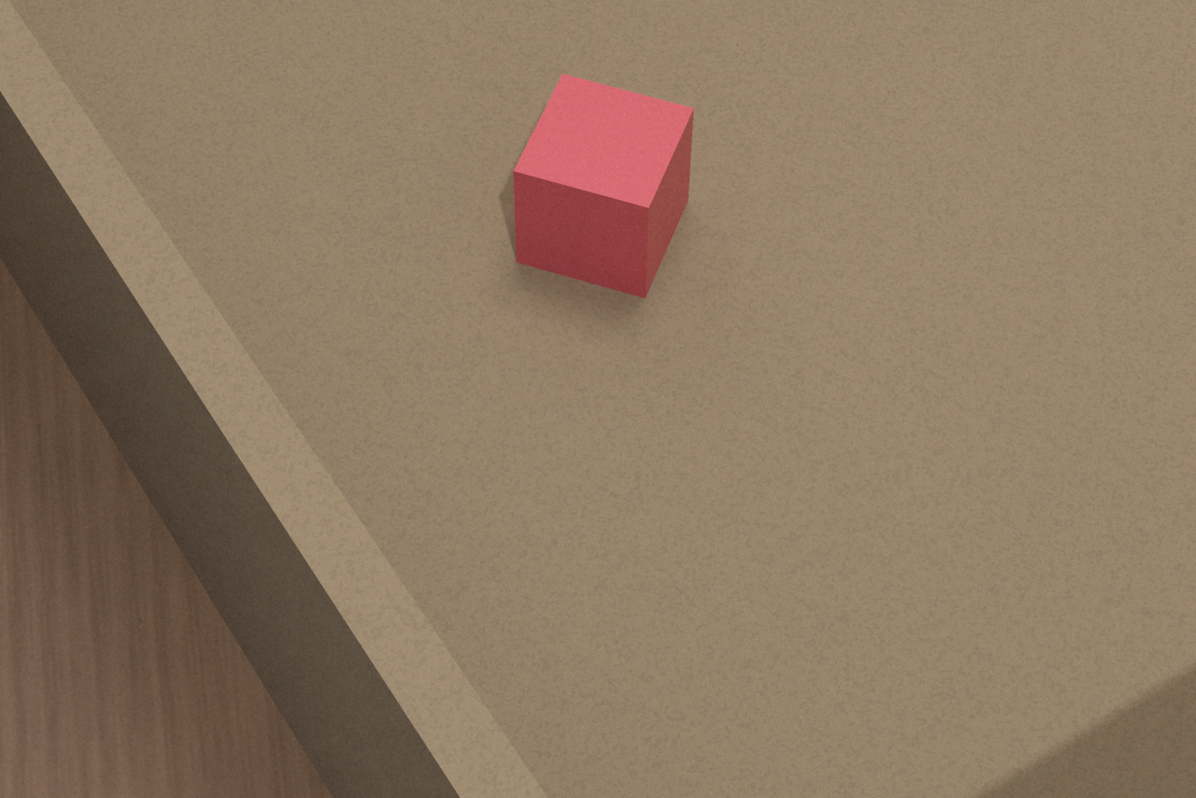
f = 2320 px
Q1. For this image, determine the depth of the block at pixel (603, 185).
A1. around 0.385m

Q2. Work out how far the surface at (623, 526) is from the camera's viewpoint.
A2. around 0.374m

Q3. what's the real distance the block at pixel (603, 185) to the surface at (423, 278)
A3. around 0.039m

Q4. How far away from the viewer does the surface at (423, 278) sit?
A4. around 0.404m

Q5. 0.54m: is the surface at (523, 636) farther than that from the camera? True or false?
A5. false

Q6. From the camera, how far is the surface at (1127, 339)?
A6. around 0.397m

